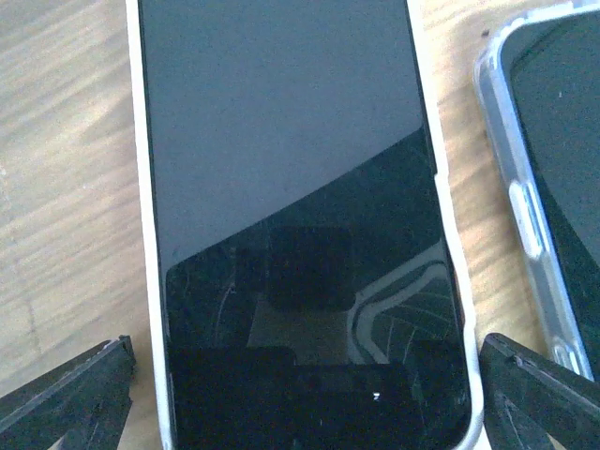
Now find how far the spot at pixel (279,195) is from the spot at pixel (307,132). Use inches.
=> ~0.7 inches
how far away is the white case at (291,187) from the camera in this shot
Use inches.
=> ~3.8 inches
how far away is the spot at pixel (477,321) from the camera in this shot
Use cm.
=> ~9.7 centimeters
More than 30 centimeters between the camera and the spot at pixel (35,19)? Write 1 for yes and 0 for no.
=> 0
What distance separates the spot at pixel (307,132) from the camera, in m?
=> ~0.097 meters
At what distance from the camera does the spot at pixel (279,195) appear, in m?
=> ~0.095 meters
